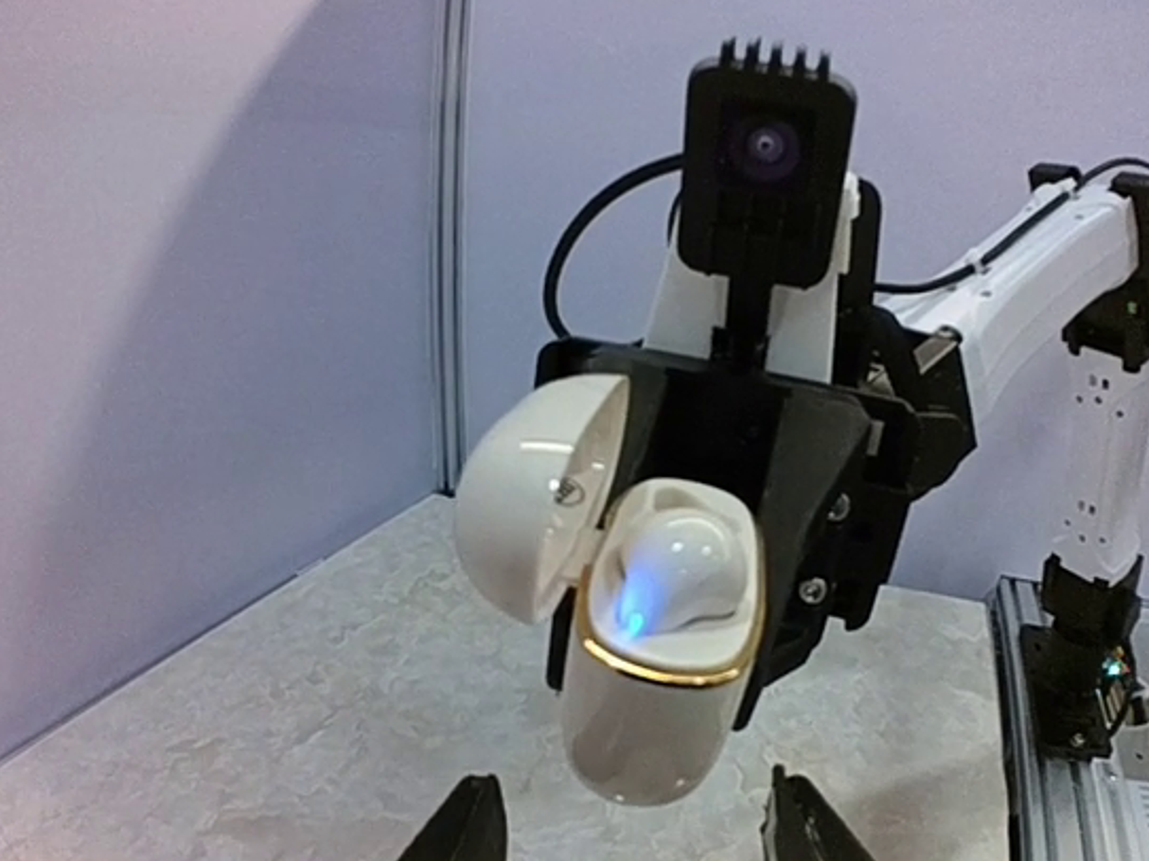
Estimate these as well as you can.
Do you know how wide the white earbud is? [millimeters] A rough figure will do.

14 millimetres.

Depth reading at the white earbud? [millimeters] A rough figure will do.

80 millimetres.

